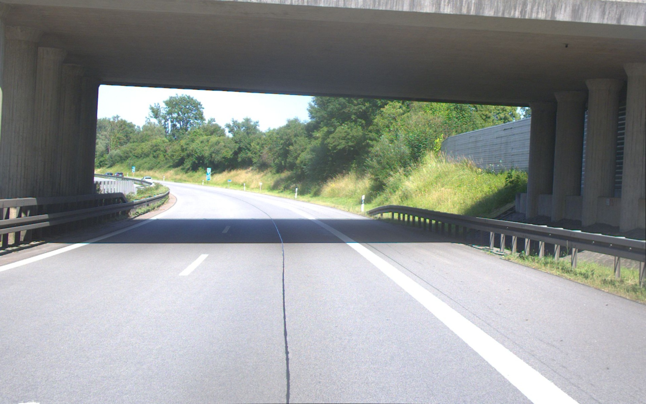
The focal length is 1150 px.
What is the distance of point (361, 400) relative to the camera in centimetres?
826

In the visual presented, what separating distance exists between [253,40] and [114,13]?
14.2 feet

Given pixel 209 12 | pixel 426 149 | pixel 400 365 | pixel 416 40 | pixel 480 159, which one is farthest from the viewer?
pixel 426 149

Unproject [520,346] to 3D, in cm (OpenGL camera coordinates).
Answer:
(191, -142, -1106)

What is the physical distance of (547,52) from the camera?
95.3 feet

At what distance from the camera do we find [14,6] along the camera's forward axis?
2577 cm

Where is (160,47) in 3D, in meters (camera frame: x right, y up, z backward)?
(-4.42, 4.12, -31.77)

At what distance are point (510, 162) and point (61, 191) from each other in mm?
31117

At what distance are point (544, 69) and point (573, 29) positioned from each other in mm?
6977

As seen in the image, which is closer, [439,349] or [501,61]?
[439,349]

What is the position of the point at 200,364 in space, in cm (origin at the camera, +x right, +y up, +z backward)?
(-105, -143, -1004)

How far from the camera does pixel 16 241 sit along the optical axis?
89.2ft

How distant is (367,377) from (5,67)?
18.7 m

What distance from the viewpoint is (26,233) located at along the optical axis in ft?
92.7

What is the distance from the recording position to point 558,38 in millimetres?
26781

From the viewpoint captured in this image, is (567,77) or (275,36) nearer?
(275,36)

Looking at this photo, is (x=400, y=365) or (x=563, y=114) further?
(x=563, y=114)

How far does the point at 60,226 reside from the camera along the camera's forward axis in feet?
106

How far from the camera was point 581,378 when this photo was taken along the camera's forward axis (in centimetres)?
924

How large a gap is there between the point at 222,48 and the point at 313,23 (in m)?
5.51

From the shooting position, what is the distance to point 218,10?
25.4 m

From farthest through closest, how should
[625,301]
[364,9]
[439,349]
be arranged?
[364,9]
[625,301]
[439,349]

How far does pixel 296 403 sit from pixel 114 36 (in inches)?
920
